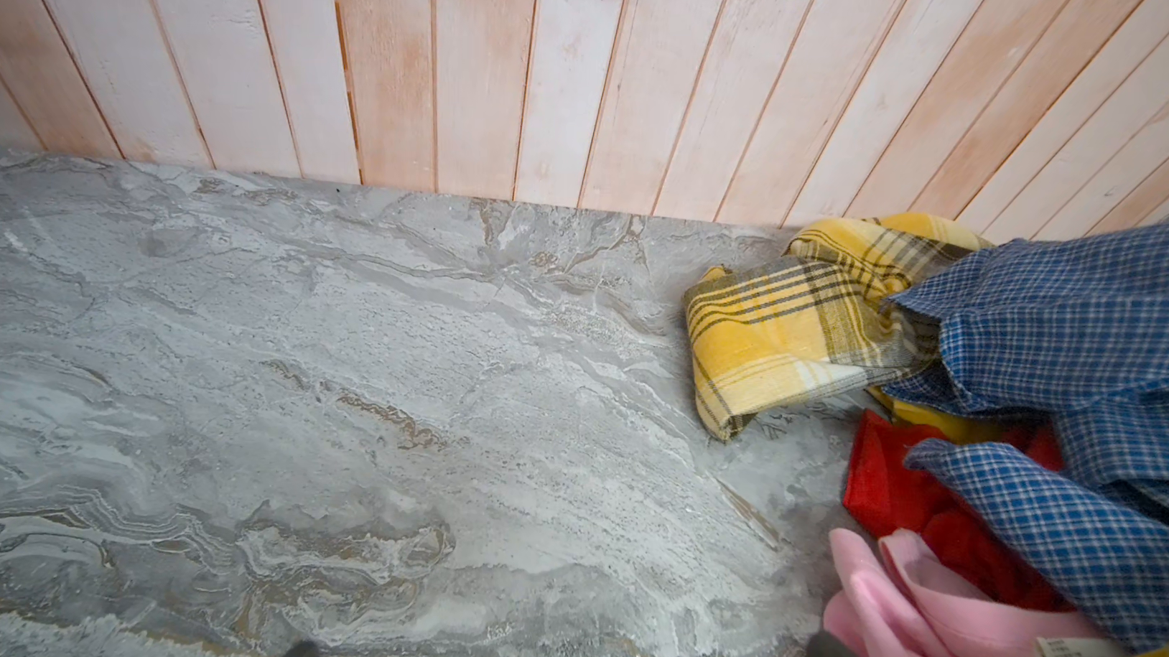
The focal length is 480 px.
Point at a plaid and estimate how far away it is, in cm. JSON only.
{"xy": [1110, 331], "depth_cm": 22.5}
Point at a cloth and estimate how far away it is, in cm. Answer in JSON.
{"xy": [794, 331], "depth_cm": 31.9}
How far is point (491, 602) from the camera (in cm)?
24.3
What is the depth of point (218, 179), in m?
0.374
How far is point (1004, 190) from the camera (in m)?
0.511
